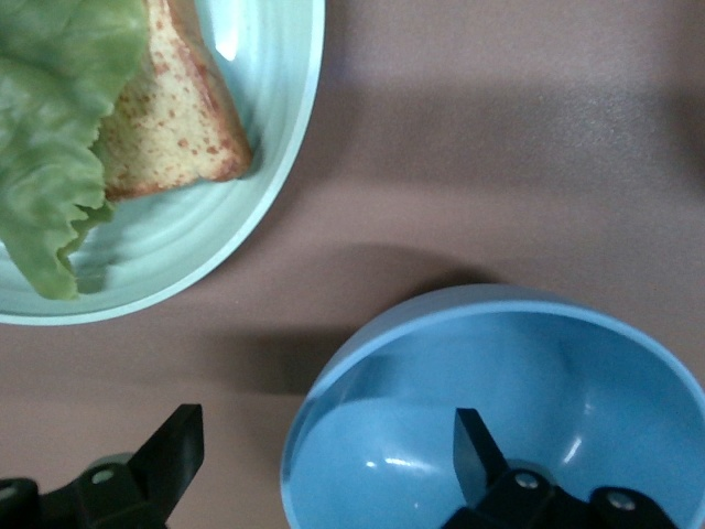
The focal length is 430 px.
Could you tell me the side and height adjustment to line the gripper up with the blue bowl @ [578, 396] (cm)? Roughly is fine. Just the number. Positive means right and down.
[10, -1]

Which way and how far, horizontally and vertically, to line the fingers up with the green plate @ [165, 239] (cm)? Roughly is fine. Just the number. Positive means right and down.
[-6, -7]

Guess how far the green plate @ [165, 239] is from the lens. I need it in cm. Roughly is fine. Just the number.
15

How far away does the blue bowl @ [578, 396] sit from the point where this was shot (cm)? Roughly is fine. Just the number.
16

